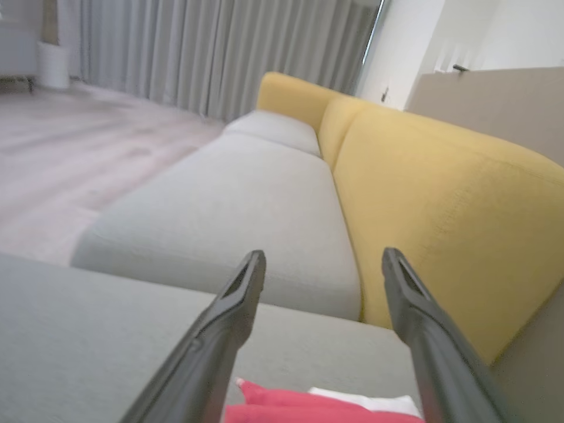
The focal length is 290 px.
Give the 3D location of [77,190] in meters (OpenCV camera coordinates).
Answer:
(-0.865, -0.088, 1.341)

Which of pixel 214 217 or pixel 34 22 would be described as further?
pixel 34 22

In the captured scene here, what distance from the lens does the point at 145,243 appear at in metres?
0.55

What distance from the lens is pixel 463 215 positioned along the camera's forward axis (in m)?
0.43

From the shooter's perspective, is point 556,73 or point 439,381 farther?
point 556,73

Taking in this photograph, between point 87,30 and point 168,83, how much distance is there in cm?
90.5

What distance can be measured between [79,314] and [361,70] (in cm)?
351.8

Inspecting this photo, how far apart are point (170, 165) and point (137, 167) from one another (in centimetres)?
18.9

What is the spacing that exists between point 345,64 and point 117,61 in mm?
2433

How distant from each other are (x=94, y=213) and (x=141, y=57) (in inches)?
110.30

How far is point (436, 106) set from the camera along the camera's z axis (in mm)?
1232

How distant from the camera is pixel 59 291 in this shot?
1.187 ft

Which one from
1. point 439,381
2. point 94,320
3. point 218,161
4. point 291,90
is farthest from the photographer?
point 291,90

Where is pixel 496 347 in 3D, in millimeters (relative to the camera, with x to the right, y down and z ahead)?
(440, 279, 519)

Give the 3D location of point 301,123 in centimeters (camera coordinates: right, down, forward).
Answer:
(16.7, -72.1, 243.1)

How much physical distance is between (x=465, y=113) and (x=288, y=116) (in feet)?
5.96

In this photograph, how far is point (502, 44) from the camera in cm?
125.0

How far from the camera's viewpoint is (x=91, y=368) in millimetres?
273

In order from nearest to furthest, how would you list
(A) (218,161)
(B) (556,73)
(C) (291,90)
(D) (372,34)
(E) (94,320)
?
(E) (94,320)
(B) (556,73)
(A) (218,161)
(C) (291,90)
(D) (372,34)

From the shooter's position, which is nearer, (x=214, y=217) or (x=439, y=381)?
(x=439, y=381)

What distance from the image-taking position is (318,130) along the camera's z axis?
2.60 m

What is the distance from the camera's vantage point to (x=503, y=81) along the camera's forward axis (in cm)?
82.0

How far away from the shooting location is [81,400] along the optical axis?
24.4 cm
